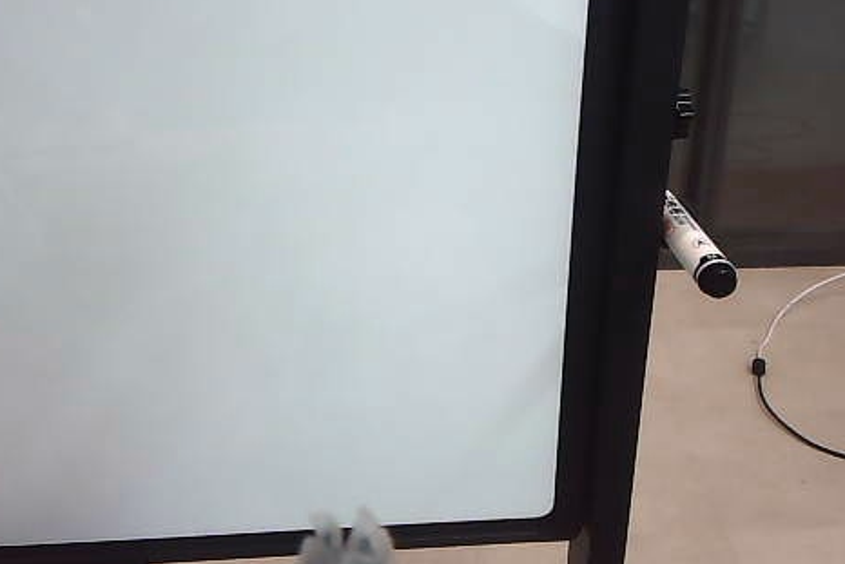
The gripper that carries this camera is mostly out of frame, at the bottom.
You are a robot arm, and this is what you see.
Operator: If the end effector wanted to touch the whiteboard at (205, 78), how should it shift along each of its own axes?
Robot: 89 millimeters to the left, 49 millimeters down and 273 millimeters forward
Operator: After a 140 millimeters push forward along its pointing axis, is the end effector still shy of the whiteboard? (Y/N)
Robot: Y
